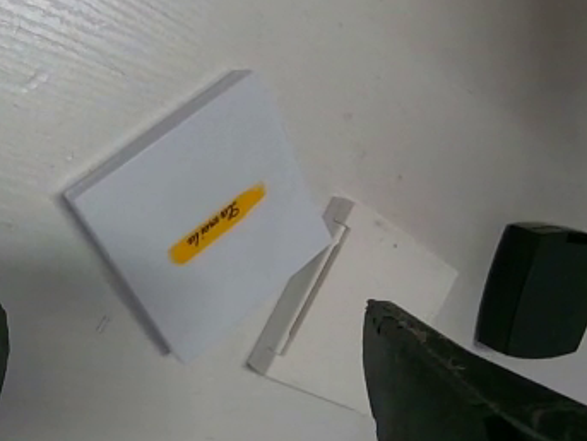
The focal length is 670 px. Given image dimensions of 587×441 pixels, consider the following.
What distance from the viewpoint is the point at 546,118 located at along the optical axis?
1.116 ft

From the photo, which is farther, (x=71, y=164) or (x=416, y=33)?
(x=416, y=33)

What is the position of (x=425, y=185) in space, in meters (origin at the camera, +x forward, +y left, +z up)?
(0.303, -0.056, 0.015)

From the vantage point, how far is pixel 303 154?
0.852ft

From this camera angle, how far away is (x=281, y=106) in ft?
0.813

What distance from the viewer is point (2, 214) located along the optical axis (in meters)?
0.196

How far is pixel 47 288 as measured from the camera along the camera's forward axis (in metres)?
0.210

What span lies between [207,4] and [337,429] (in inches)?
7.67

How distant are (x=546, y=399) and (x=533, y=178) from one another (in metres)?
0.267

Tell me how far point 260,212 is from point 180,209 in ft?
0.107

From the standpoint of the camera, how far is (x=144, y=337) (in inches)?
9.31

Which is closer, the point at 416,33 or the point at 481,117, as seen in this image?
the point at 416,33

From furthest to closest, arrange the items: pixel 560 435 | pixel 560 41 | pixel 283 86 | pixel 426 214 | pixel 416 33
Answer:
pixel 560 41 → pixel 426 214 → pixel 416 33 → pixel 283 86 → pixel 560 435

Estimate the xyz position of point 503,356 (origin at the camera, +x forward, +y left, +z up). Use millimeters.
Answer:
(366, -109, -72)

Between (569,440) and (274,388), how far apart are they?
21.2 cm

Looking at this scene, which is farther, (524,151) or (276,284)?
(524,151)

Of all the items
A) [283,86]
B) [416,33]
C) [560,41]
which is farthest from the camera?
[560,41]

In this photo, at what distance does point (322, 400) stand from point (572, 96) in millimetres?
192

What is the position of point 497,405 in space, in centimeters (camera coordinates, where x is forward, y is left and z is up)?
(8.9, -2.6, -2.4)

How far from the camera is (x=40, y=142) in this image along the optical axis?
0.198 m

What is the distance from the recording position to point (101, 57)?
203 mm

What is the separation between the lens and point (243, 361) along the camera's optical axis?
266 mm
